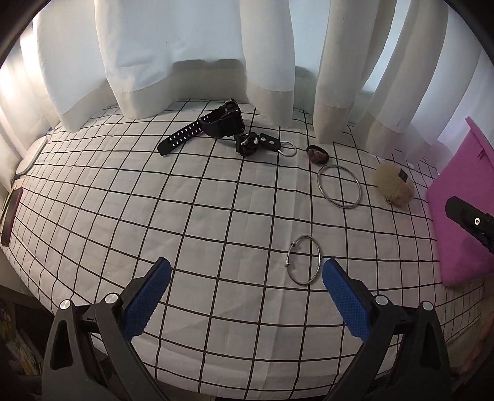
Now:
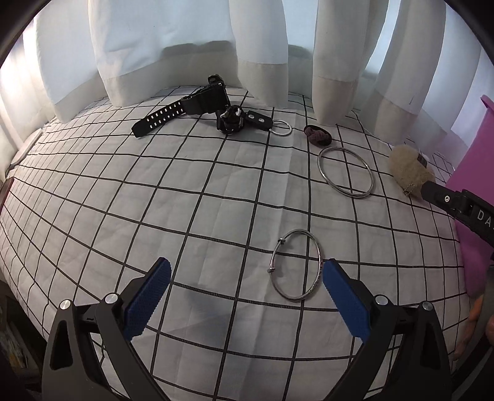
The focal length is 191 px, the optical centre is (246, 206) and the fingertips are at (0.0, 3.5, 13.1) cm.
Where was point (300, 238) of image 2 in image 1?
[305, 241]
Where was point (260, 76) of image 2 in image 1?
[268, 100]
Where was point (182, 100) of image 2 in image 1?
[203, 122]
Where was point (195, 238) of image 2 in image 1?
[232, 245]
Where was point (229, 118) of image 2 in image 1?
[248, 145]
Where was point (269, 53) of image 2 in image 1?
[278, 81]
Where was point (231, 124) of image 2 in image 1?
[249, 150]
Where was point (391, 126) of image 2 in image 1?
[380, 143]
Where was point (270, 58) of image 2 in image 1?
[279, 85]
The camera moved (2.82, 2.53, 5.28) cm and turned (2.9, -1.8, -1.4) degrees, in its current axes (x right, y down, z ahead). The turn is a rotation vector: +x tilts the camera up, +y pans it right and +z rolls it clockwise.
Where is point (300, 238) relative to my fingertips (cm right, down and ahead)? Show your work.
Match in image 1: (305, 241)
Lens distortion: too large to triangulate
Estimated depth ≈ 14.3 cm
Right of the camera = (x - centre x) * depth / focal length = (300 - 246) * 14.3 / 191 = 4.0 cm
Down from the camera = (y - centre y) * depth / focal length = (238 - 206) * 14.3 / 191 = 2.4 cm
Offset = (right, down, depth) - fingertips = (4.0, 2.4, 14.3) - (0.0, 3.5, 13.1) = (4.0, -1.1, 1.2) cm
Would the fingertips close on that exact spot? maybe
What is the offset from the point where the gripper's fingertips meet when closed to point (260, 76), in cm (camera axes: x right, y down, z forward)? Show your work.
Match in image 1: (268, 100)
Lens distortion: too large to triangulate
Estimated depth ≈ 20.6 cm
Right of the camera ≈ 1.7 cm
Down from the camera ≈ -16.9 cm
Offset = (right, down, depth) - fingertips = (1.7, -16.9, 20.6) - (0.0, 3.5, 13.1) = (1.7, -20.4, 7.5) cm
Would the fingertips close on that exact spot? no
